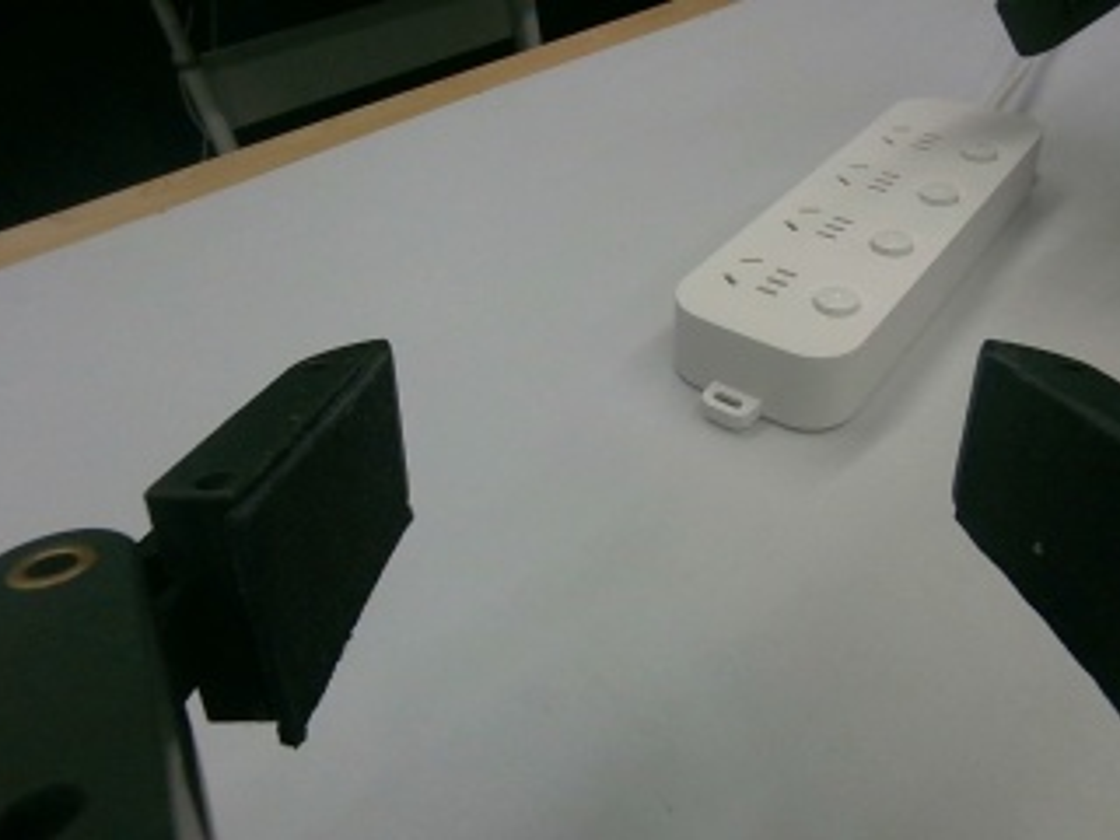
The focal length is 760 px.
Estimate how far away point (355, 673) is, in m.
0.20
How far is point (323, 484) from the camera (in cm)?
8.4
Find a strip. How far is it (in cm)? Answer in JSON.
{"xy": [859, 264], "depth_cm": 26.7}
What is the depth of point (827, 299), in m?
0.25
